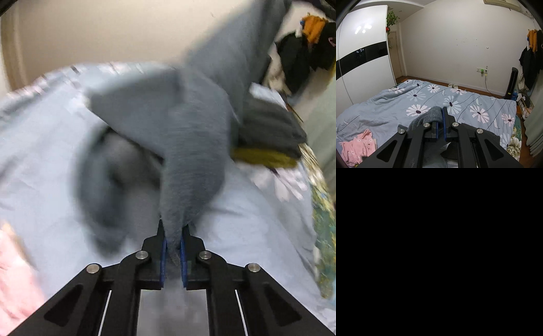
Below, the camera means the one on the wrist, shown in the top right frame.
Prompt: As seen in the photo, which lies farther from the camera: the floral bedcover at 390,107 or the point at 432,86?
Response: point at 432,86

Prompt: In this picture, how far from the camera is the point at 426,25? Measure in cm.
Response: 164.4

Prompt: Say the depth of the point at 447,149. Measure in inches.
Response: 11.3

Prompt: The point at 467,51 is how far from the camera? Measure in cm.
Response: 146.7

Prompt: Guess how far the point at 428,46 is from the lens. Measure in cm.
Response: 195.2

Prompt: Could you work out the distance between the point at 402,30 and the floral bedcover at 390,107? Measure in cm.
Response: 298.9

